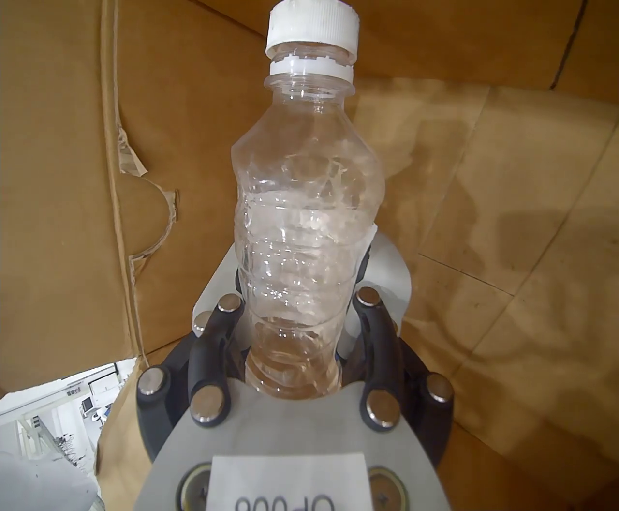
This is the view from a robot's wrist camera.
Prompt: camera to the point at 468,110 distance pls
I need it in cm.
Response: 12.9

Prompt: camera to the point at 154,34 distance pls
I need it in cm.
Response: 10.4

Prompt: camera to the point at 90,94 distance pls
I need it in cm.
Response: 10.0

